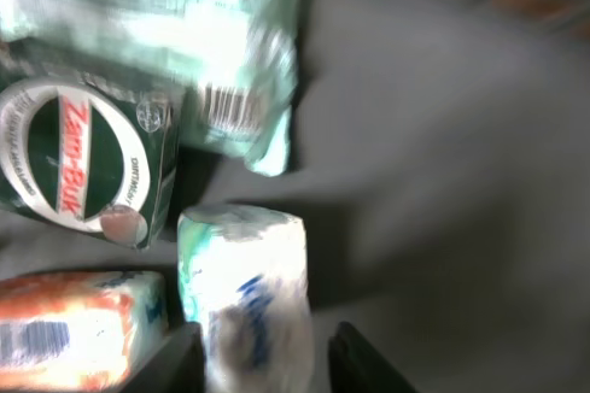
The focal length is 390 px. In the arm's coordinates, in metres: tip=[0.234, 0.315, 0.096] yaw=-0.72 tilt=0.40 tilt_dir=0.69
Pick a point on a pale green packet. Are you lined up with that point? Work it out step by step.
Pale green packet: pixel (208, 36)
Going straight down, the gripper lands at: (259, 344)
Error right in the image: about -0.016 m
Error up in the image: about 0.088 m
Image right, in the arm's axes = (cos(yaw), sin(yaw)) = (cos(-0.72), sin(-0.72)) = (0.752, -0.659)
Image up, in the arm's axes = (-sin(yaw), cos(yaw)) = (0.659, 0.752)
Move = error right * image right + error up * image up = -0.016 * (0.752, -0.659) + 0.088 * (0.659, 0.752) = (0.046, 0.077) m
Target = tip + move = (0.234, 0.315) + (0.046, 0.077) = (0.280, 0.392) m
Distance to move = sqrt(0.046^2 + 0.077^2) = 0.090 m
Lined up (within 0.02 m)? 0.090 >= 0.02, so no
